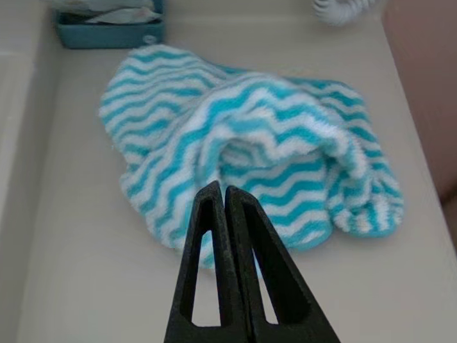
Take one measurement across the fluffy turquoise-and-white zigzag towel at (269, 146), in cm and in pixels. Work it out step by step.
Actual span ≈ 23.6 cm
Endpoints: (117, 149), (378, 145)
Span in the image = sqrt((378 - 117)^2 + (149 - 145)^2) = 261 px
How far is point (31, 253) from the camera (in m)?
0.35
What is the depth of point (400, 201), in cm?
35.6
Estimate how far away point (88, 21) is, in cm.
40.3
